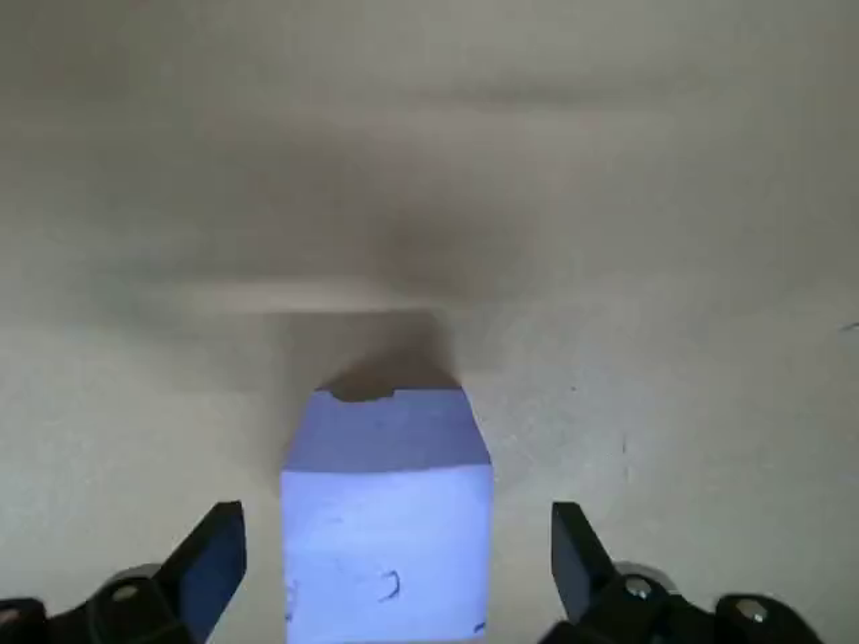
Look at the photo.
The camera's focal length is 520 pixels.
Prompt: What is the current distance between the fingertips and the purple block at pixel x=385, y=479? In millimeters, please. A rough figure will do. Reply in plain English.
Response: Around 26 mm, I'd say.

